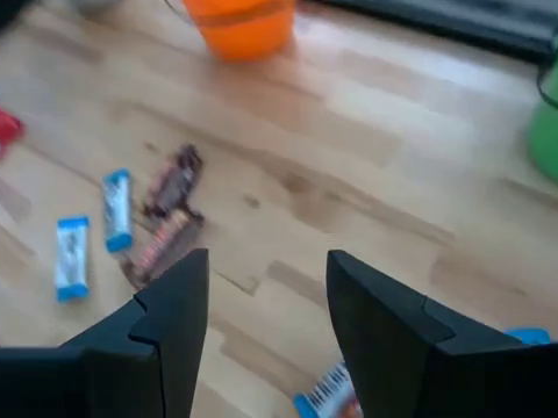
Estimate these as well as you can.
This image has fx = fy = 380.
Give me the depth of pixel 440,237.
About 14.3 inches.

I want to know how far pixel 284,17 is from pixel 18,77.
About 15.6 inches.

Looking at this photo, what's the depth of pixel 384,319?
About 3.1 inches.

